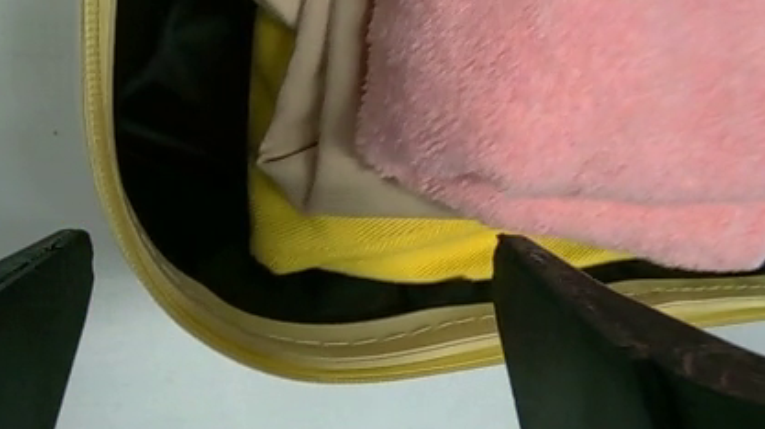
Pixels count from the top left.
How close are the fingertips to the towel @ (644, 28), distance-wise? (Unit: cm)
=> 9.7
